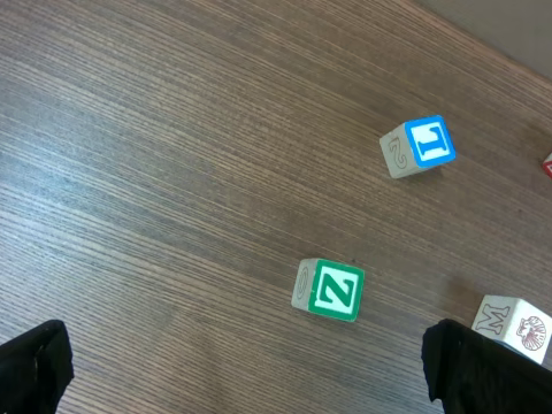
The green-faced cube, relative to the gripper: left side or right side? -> right
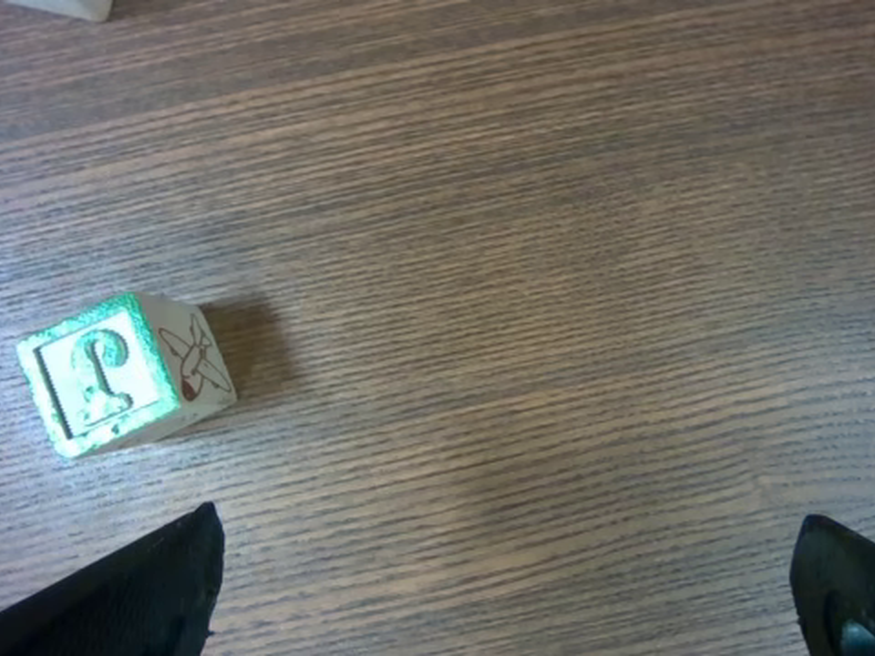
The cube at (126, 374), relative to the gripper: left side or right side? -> left
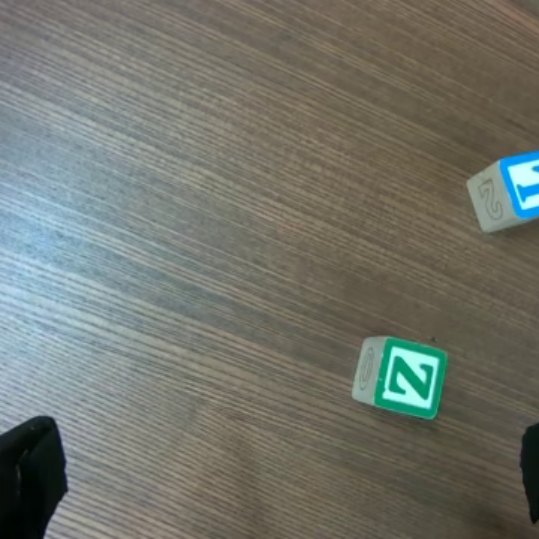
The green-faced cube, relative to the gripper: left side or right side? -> right
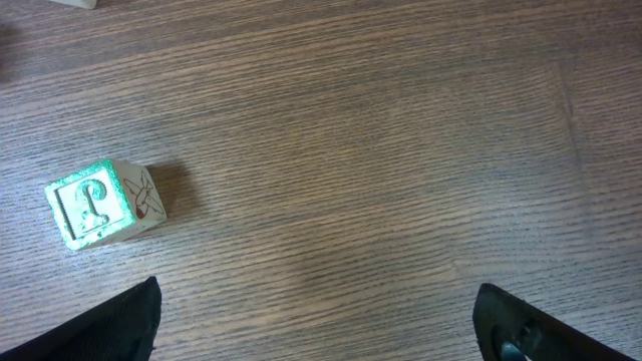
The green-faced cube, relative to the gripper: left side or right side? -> left
